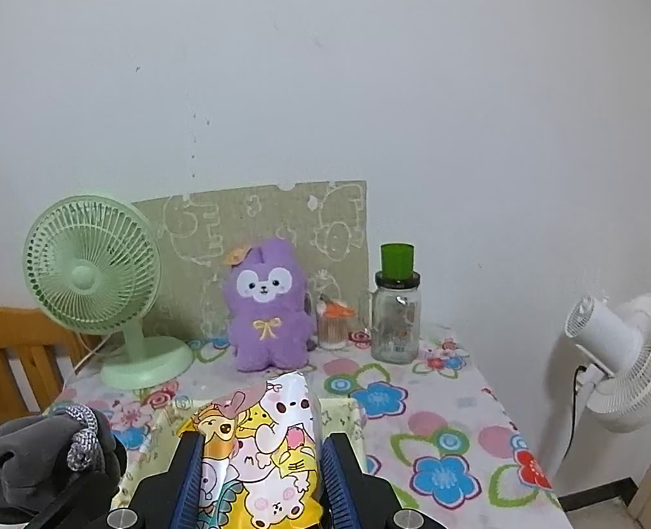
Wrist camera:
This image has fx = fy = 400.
Give me the depth of the spot at (543, 500). I need it in mm. Number only.
Answer: 318
Give me the depth of the spot at (596, 219). I need it in mm. Number only.
Answer: 721
Give me the depth of the spot at (35, 327). I need it in mm. Number only.
Answer: 671
Give me the depth of the spot at (448, 171). I need it in mm. Number only.
Answer: 691
